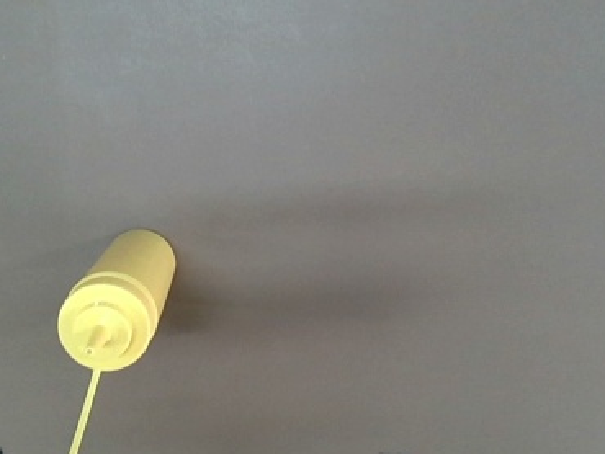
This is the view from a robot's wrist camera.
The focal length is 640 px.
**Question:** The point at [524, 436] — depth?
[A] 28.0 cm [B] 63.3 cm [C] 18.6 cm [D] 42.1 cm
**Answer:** [B]

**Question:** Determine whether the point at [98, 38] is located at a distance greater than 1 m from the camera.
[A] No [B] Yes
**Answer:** [A]

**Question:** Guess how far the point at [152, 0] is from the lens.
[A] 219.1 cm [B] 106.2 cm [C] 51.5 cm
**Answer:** [C]

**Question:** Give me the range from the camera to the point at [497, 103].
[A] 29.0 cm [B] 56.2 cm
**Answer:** [B]

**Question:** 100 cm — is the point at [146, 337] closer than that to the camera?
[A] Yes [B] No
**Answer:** [A]

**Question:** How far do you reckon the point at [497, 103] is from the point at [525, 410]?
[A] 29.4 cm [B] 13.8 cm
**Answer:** [A]

